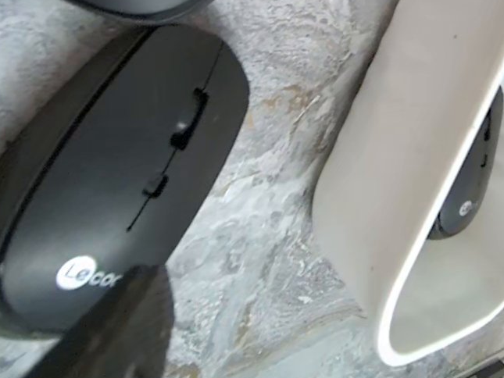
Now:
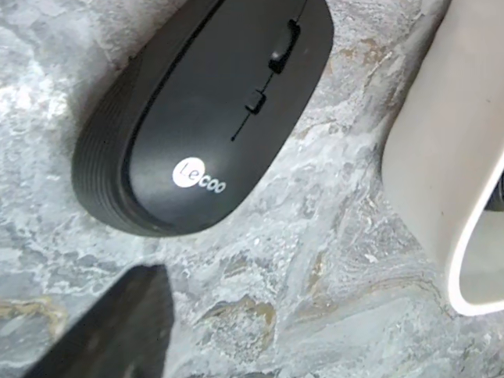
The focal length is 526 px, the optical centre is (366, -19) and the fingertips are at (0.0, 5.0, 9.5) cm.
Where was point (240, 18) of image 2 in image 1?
[135, 94]
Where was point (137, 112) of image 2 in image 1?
[10, 213]
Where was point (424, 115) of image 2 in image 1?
[354, 162]
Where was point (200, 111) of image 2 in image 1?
[88, 203]
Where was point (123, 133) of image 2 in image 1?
out of view
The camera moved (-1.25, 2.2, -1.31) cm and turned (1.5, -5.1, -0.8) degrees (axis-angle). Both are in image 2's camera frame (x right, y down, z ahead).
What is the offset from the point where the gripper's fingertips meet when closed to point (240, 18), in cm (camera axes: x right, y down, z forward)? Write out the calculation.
Match in image 1: (135, 94)
Lens distortion: small
With the camera's turn undone = (135, 94) rotated by (-1.5, 5.1, 0.8) degrees = (186, 102)
Parallax in y = 102 − 18 = 84 px
Pixels from centre = 102 − (-19) = 121 px
Depth = (focal length × move down − pixels from centre × move ahead) ÷ parallax = (526 × 2.2 − 121 × (-1.31)) ÷ 84 = (1157.2 − (-158.51)) ÷ 84 = 1315.71 ÷ 84 = 15.7 cm
Right of the camera = (x − centre x) × depth ÷ focal length = (240 − 366) × 15.7 ÷ 526 = -3.8 cm
Down from the camera = (y − centre y) × depth ÷ focal length = (18 − (-19)) × 15.7 ÷ 526 = 1.1 cm
Offset = (right, down, depth) − fingertips = (-3.8, 1.1, 15.7) − (0.0, 5.0, 9.5) = (-3.8, -3.9, 6.2) cm
Would closing now pinch that exact spot? no
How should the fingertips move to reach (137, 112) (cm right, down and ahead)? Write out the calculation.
Match in image 1: (10, 213)
Lens distortion: small
With the camera's turn undone = (10, 213) rotated by (-1.5, 5.1, 0.8) degrees = (68, 212)
Parallax in y = 212 − 112 = 100 px
Pixels from centre = 212 − (-19) = 231 px
Depth = (focal length × move down − pixels from centre × move ahead) ÷ parallax = (526 × 2.2 − 231 × (-1.31)) ÷ 100 = (1157.2 − (-302.61)) ÷ 100 = 1459.81 ÷ 100 = 14.6 cm
Right of the camera ≈ -6.4 cm
Down from the camera ≈ 3.4 cm
Offset = (right, down, depth) − fingertips = (-6.4, 3.4, 14.6) − (0.0, 5.0, 9.5) = (-6.4, -1.6, 5.1) cm
Would closing now pinch that exact spot? no
